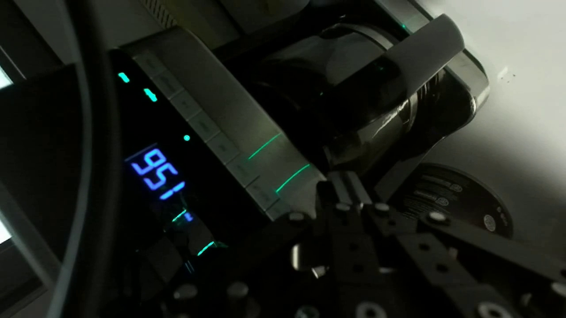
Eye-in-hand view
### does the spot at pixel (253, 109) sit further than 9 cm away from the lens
Yes.

